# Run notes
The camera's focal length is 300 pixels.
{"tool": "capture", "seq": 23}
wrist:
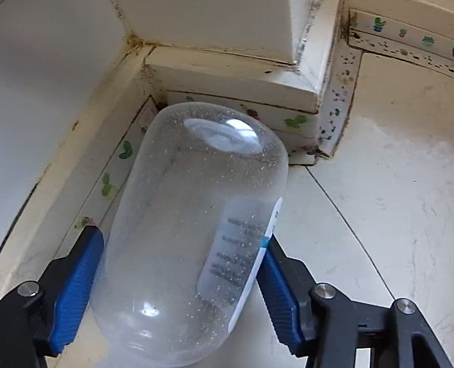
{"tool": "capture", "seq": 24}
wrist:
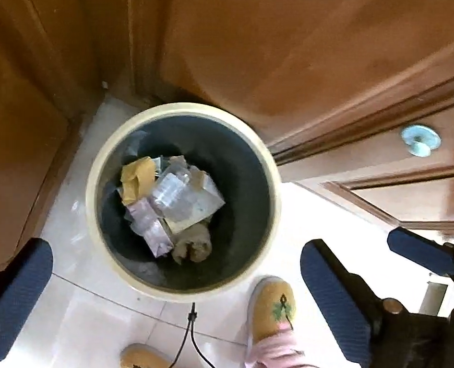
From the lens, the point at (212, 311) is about 58.3 cm away.
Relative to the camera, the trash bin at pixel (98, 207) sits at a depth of 31.4 cm.
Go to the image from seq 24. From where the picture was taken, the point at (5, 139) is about 22.1 cm away.
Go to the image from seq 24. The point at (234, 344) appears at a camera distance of 59.2 cm.
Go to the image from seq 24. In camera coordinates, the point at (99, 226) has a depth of 31.1 cm.
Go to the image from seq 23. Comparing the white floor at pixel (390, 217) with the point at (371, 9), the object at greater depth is the point at (371, 9).
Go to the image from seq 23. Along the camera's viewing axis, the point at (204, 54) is 12.7 cm out.
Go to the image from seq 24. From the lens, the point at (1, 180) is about 25.0 cm away.
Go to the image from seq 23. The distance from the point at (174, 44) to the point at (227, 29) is 3.3 cm.
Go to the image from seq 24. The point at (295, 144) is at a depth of 38.8 cm.
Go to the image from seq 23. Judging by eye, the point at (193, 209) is 8.1 cm from the camera.
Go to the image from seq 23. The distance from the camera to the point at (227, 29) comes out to 11.1 cm.
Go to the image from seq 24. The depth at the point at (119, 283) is 52.9 cm.
